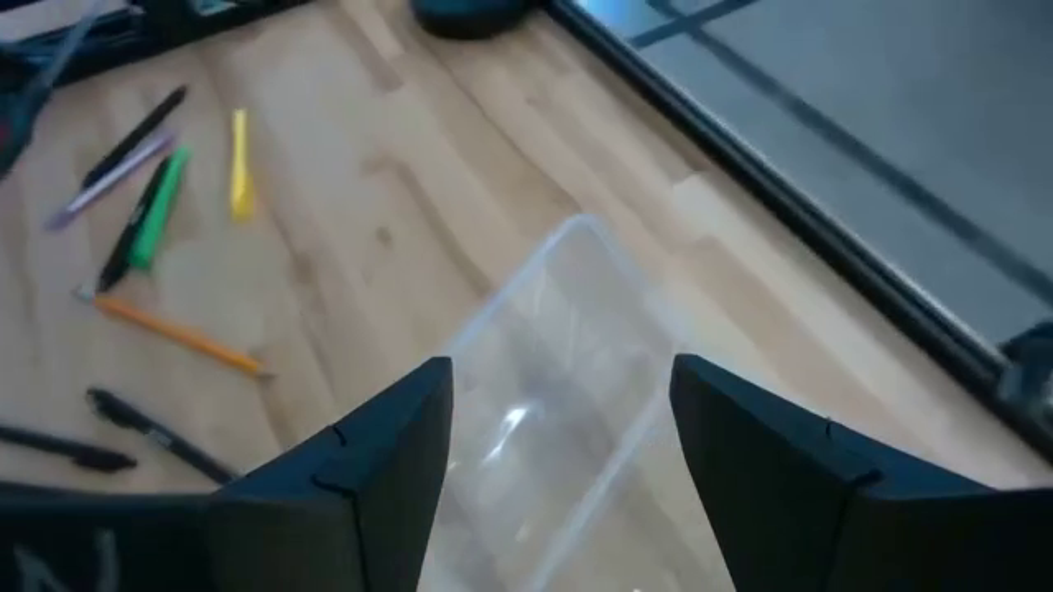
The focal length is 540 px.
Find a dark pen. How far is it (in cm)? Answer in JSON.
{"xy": [176, 96], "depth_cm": 53.4}
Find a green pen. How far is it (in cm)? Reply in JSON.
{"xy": [143, 249], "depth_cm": 42.9}
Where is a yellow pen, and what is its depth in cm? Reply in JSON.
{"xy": [242, 208], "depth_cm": 45.7}
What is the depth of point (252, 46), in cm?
57.8
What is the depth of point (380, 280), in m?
0.42
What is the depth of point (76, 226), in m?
0.45
